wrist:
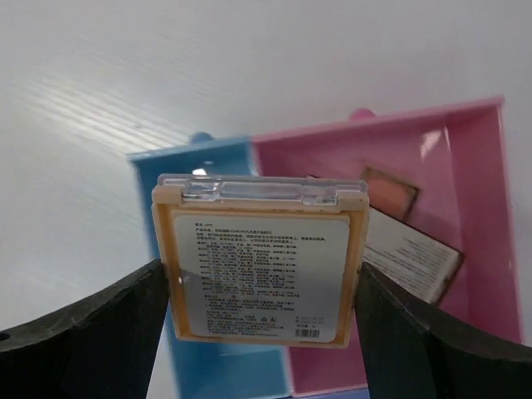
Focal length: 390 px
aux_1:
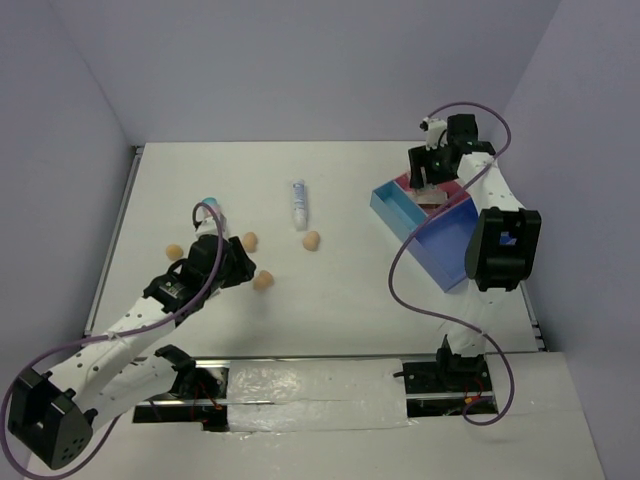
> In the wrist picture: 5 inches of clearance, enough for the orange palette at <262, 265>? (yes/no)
yes
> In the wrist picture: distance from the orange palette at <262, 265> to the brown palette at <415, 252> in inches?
6.9
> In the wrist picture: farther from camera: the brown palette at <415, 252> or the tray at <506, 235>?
brown palette
